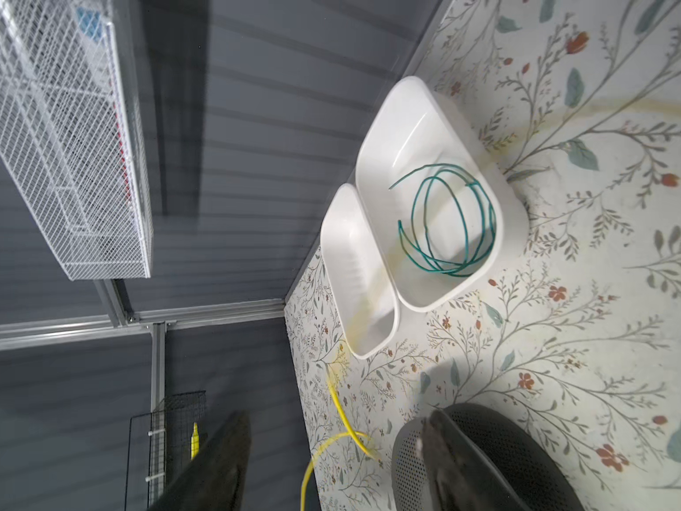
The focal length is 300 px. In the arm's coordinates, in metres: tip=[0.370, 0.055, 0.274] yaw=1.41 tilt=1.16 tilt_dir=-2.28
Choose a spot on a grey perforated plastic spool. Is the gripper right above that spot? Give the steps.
Grey perforated plastic spool: at (522, 460)
Spot straight below the gripper: (656, 337)
Offset right in the picture ≈ -0.085 m
Offset up in the picture ≈ -0.118 m
Picture right, in the arm's axes = (cos(yaw), sin(yaw)) = (cos(1.41), sin(1.41)) = (0.160, 0.987)
Picture up, in the arm's axes = (-sin(yaw), cos(yaw)) = (-0.987, 0.160)
Move = offset right × picture right + offset up × picture up = -0.085 × (0.160, 0.987) + (-0.118) × (-0.987, 0.160) = (0.103, -0.103) m
Goal = tip + move = (0.370, 0.055) + (0.103, -0.103) = (0.473, -0.048) m
Length of the move = √(0.103² + (-0.103)²) = 0.146 m
Lined up (within 0.02 m)? 0.146 ≥ 0.02, so no
